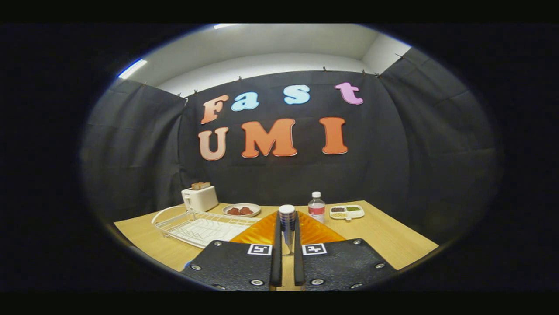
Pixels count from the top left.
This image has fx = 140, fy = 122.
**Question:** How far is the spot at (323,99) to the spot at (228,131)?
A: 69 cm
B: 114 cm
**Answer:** A

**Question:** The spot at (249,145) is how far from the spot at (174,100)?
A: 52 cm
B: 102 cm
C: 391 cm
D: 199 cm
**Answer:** B

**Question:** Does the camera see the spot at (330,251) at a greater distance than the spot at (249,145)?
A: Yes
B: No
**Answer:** B

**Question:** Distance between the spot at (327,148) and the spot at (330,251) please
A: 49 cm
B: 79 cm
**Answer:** B

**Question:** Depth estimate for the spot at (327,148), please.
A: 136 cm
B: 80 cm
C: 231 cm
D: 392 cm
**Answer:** B

